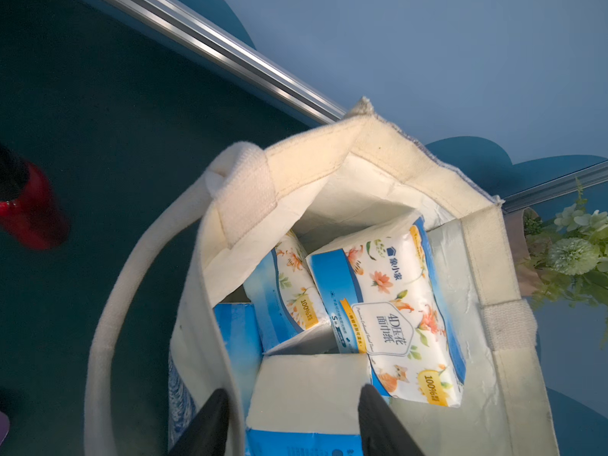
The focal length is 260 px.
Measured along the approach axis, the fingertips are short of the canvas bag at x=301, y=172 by 3.5 inches.
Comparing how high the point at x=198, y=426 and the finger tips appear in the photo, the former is lower.
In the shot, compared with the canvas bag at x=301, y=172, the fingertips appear lower.
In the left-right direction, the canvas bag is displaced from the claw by 0.1 inches right.
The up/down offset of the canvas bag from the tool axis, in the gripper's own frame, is 2.1 inches up.
